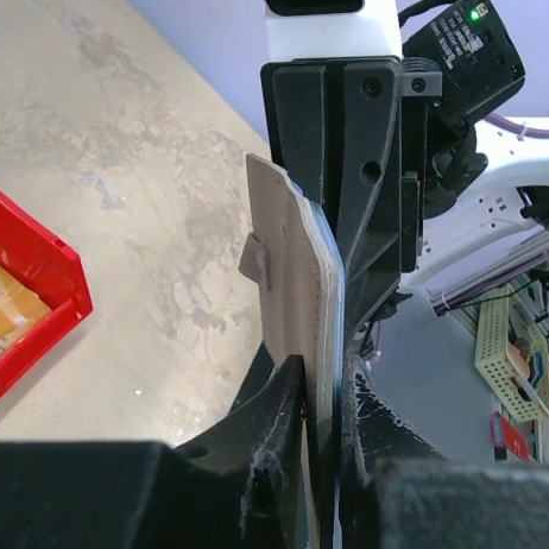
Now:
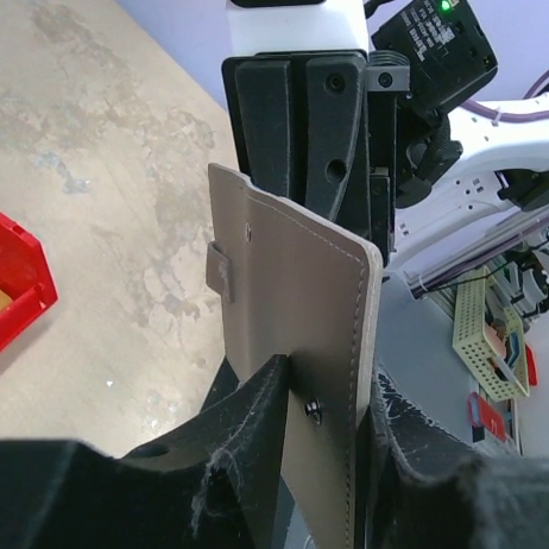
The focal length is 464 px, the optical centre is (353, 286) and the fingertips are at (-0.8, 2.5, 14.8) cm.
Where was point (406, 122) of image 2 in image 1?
[434, 131]
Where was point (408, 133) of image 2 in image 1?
[435, 142]
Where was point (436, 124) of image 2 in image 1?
[463, 133]
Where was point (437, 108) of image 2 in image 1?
[464, 118]
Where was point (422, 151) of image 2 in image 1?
[447, 161]
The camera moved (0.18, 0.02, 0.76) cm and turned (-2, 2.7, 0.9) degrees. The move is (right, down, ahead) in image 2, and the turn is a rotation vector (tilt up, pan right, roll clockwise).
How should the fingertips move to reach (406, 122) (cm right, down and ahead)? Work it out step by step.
Same point in image 1: (434, 131)
Lens distortion: small
With the camera's turn undone = (434, 131) rotated by (2, -2.7, -0.9) degrees = (410, 113)
Parallax in y = 113 - 122 = -9 px, too small to triangulate
Depth by eye ≈ 30.8 cm
Right of the camera = (x - centre x) * depth / focal length = (406 - 353) * 30.8 / 464 = 3.5 cm
Down from the camera = (y - centre y) * depth / focal length = (122 - 286) * 30.8 / 464 = -10.9 cm
Offset = (right, down, depth) - fingertips = (3.5, -10.9, 30.8) - (-0.8, 2.5, 14.8) = (4.3, -13.4, 16.0) cm
Between the fingers? no
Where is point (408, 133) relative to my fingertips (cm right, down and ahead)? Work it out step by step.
Same point in image 1: (435, 142)
Lens distortion: small
With the camera's turn undone = (435, 142) rotated by (2, -2.7, -0.9) degrees = (411, 124)
Parallax in y = 124 - 133 = -9 px, too small to triangulate
Depth by eye ≈ 31.0 cm
Right of the camera = (x - centre x) * depth / focal length = (408 - 353) * 31.0 / 464 = 3.7 cm
Down from the camera = (y - centre y) * depth / focal length = (133 - 286) * 31.0 / 464 = -10.2 cm
Offset = (right, down, depth) - fingertips = (3.7, -10.2, 31.0) - (-0.8, 2.5, 14.8) = (4.5, -12.7, 16.2) cm
Between the fingers? no
